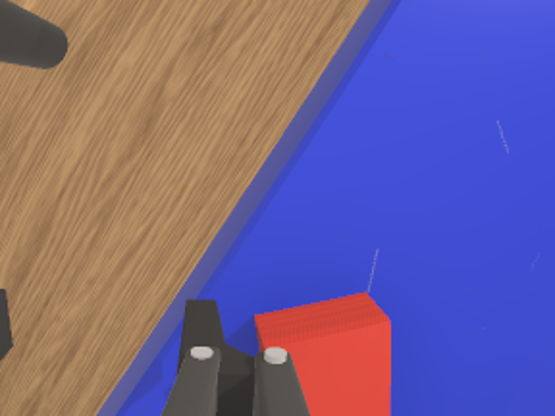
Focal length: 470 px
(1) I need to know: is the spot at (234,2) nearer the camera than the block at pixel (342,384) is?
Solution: no
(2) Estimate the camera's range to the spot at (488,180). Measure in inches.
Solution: Its depth is about 5.8 inches.
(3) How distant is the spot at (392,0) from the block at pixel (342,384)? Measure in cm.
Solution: Best guess: 11.4 centimeters.
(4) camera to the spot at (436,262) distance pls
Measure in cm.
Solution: Around 15.2 centimeters.
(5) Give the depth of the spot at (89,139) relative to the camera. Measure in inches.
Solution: Looks like 33.5 inches.
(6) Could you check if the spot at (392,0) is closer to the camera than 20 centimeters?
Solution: yes
